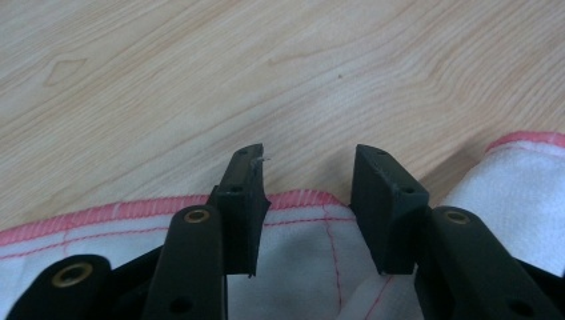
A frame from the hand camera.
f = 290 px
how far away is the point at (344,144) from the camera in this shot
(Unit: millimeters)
117

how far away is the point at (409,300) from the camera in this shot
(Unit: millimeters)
79

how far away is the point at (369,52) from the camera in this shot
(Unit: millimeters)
130

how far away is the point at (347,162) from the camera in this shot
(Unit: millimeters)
115

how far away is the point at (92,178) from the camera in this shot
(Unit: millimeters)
118

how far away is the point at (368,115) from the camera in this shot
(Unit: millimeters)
121

